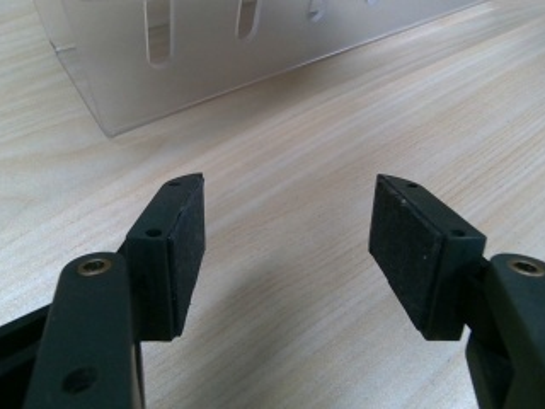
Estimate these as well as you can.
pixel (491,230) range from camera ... 159mm
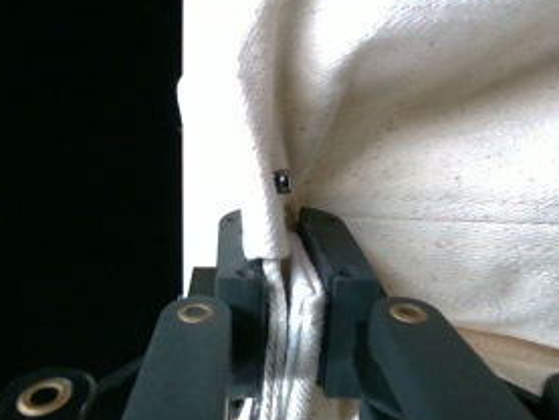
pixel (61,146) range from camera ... 994mm
